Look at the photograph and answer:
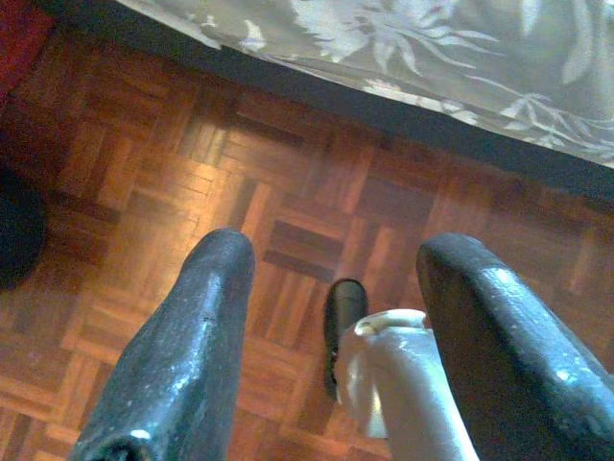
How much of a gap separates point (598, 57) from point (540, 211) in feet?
1.315

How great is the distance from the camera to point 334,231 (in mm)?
673

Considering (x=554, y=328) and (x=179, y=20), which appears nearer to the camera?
(x=554, y=328)

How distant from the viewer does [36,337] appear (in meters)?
0.657

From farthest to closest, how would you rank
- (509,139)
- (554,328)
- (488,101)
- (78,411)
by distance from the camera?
(78,411) → (509,139) → (488,101) → (554,328)

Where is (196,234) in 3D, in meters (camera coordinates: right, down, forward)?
(-0.196, 0.010, 0.665)

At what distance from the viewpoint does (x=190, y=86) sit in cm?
67.1

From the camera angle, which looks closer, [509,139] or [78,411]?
[509,139]

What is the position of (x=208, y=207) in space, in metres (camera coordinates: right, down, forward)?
(-0.175, -0.036, 0.668)

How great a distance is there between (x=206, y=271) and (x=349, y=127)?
0.639 m

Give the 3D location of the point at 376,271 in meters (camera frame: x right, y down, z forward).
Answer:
(0.117, 0.074, 0.673)

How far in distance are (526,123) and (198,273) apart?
1.578 ft

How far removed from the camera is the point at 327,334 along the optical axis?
63.9 centimetres

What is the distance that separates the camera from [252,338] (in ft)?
2.174

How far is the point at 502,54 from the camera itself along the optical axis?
363mm

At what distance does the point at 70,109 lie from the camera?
0.666 metres

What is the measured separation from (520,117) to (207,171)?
1.574 feet

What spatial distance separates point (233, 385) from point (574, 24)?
386 mm

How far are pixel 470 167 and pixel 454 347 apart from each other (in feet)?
2.173

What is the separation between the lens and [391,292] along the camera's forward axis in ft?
2.207

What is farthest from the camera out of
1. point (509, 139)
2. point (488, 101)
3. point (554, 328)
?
point (509, 139)

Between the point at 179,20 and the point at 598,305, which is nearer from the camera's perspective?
the point at 179,20

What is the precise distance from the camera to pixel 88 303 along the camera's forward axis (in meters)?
0.659
